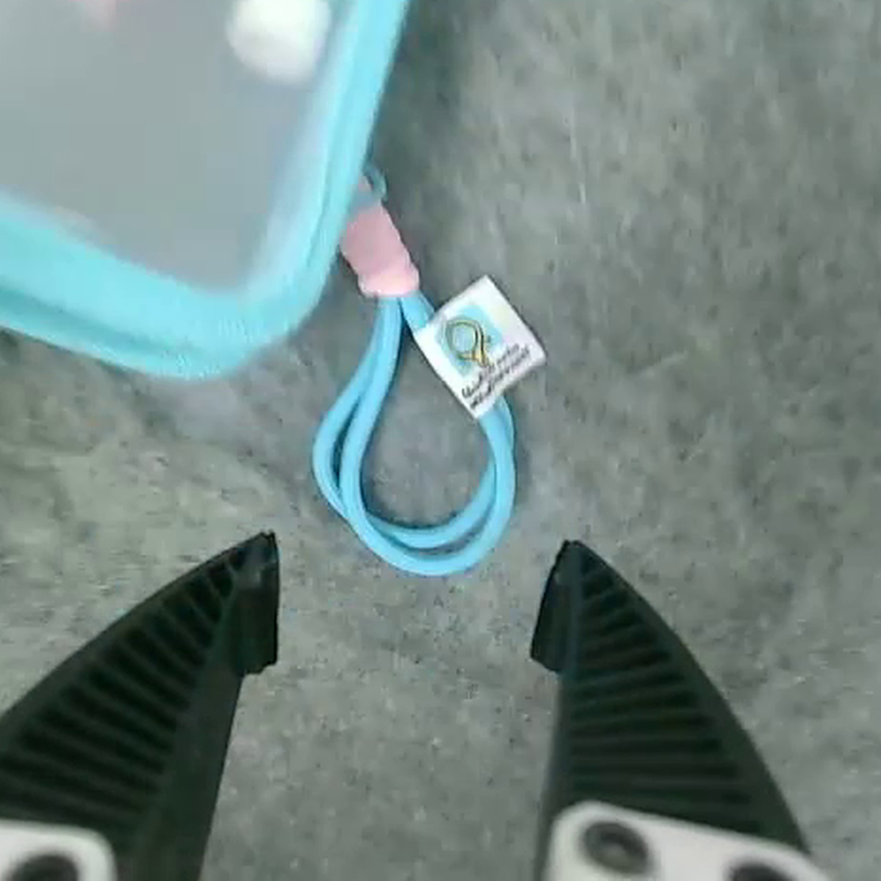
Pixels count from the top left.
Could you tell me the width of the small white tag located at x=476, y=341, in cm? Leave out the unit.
2.7
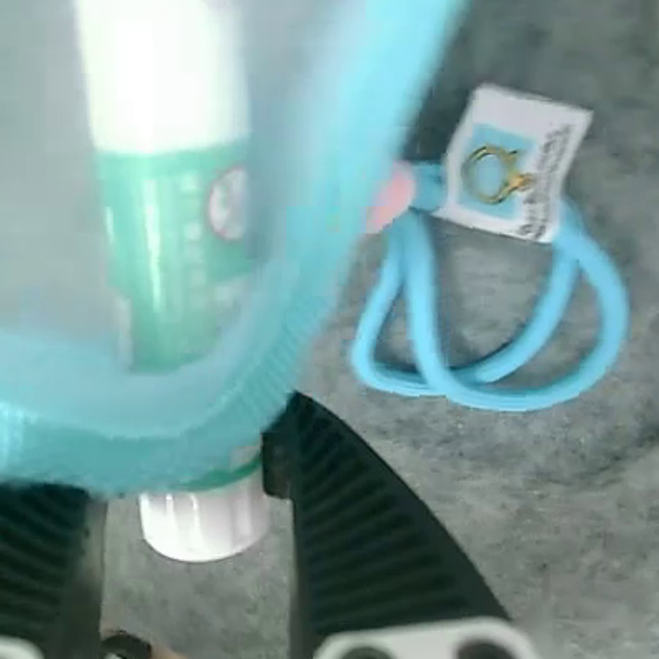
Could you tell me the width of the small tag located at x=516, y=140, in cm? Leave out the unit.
2.7
